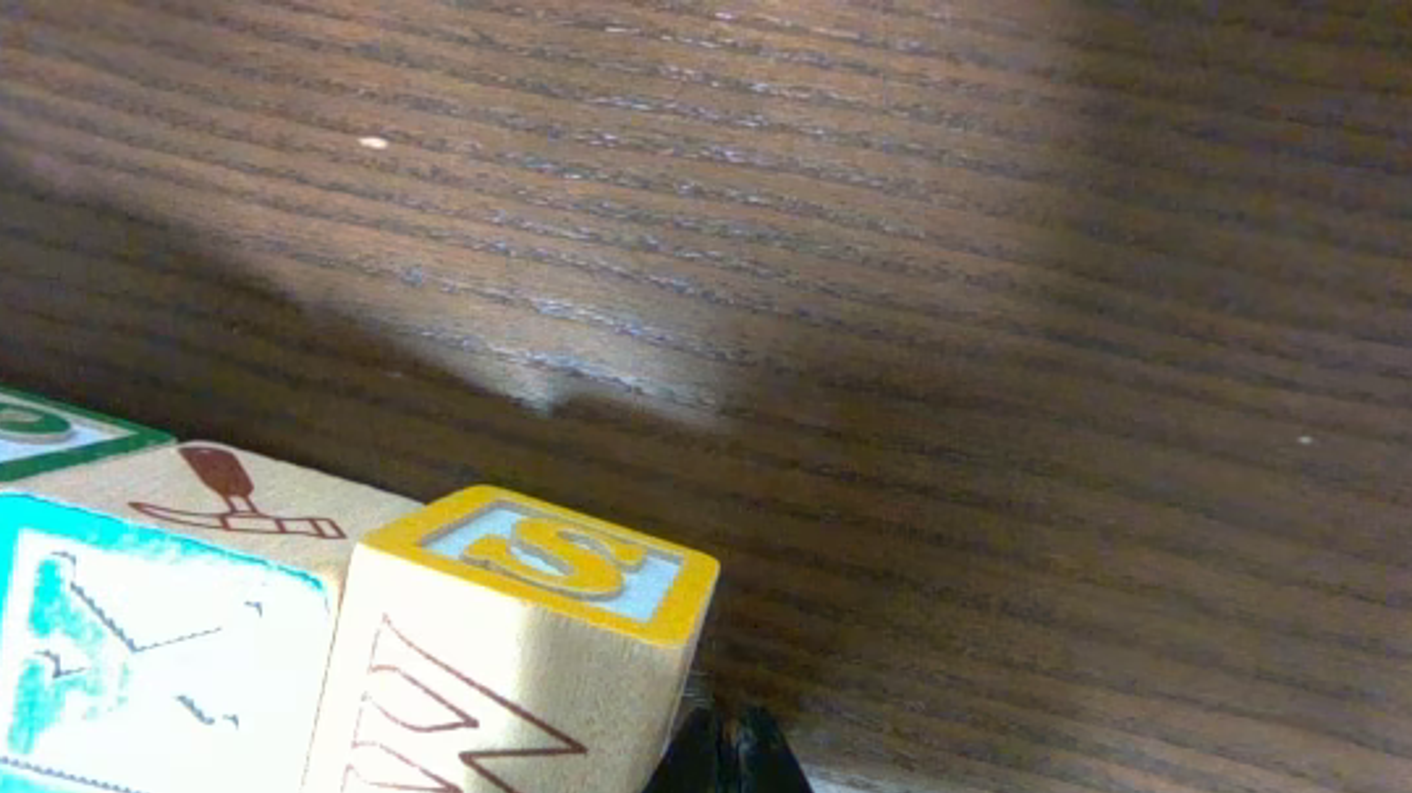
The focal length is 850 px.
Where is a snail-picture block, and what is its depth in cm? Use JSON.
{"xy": [520, 626], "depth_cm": 7.2}
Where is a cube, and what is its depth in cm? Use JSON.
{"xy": [166, 563], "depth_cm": 7.4}
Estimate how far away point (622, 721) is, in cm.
7.3
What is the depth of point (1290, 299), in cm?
8.6
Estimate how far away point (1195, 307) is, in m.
0.088
